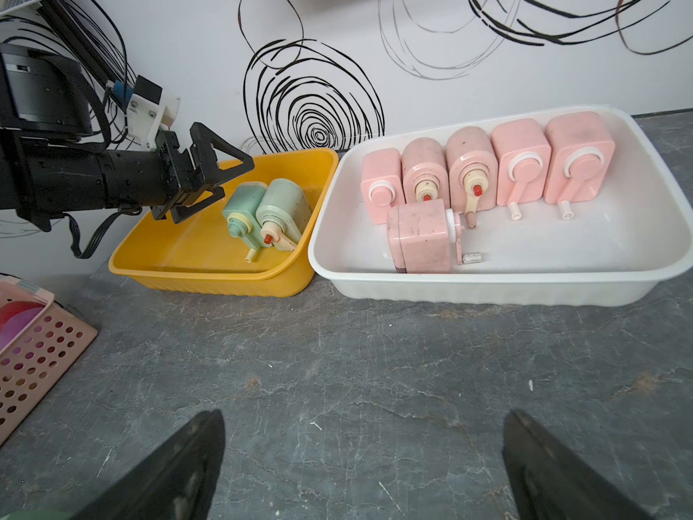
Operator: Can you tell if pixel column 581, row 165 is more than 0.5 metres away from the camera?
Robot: No.
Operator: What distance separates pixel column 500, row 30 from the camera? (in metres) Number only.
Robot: 0.415
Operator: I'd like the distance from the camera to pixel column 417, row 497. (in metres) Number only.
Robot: 0.235
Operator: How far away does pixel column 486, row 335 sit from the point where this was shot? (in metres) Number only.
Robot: 0.290
